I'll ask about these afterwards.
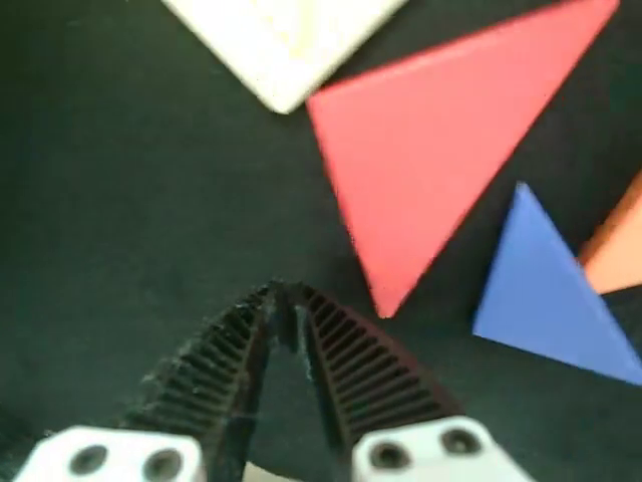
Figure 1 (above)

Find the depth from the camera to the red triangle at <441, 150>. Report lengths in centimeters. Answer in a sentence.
It's 11.6 cm away.
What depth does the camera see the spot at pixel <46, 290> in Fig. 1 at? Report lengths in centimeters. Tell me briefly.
About 14.2 cm from the camera.
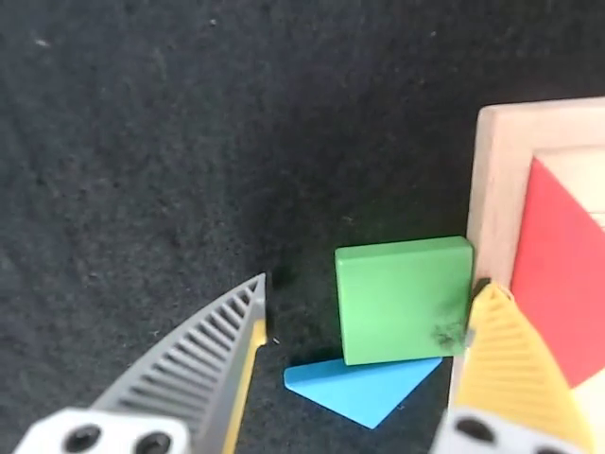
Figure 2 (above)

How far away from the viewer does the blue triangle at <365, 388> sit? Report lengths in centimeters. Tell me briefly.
12.3 cm, roughly.
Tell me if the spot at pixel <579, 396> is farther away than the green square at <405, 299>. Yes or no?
Yes.
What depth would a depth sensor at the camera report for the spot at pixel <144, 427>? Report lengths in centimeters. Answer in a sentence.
Its depth is about 7.1 cm.
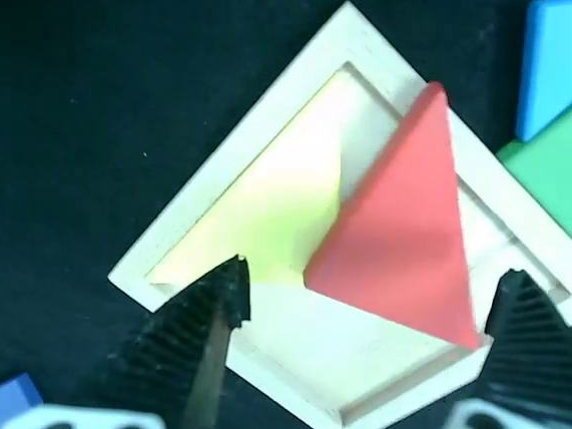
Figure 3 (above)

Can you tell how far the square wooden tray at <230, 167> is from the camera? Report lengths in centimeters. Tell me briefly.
Somewhere near 14.7 cm.
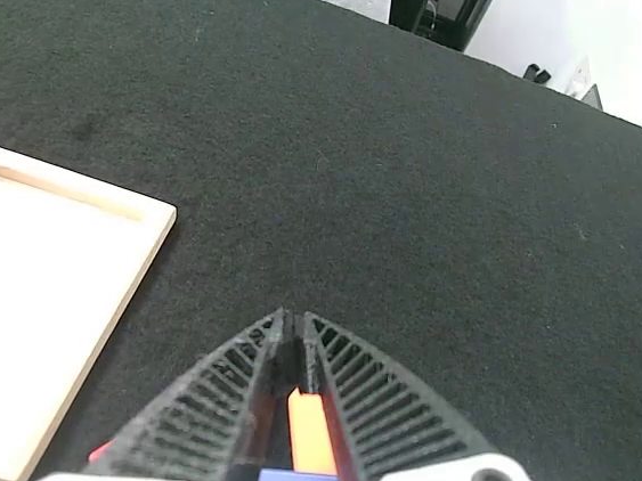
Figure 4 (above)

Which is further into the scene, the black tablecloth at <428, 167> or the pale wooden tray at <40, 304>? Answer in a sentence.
The farther one is the black tablecloth.
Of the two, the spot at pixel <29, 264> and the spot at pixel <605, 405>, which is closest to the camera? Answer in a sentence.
It's the spot at pixel <29, 264>.
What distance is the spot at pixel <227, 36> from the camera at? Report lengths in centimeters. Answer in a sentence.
That's 31.2 cm.
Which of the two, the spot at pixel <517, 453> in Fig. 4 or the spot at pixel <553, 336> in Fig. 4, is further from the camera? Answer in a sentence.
The more distant is the spot at pixel <553, 336> in Fig. 4.
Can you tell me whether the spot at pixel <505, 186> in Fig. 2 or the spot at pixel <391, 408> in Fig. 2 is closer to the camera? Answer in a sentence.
The spot at pixel <505, 186> in Fig. 2 is the nearer one.
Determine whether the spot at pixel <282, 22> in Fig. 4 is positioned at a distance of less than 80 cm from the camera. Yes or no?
Yes.
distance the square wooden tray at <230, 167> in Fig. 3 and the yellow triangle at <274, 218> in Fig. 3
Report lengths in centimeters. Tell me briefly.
Around 2.3 cm, point to point.
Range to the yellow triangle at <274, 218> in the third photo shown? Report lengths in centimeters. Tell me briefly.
Looks like 15.6 cm.
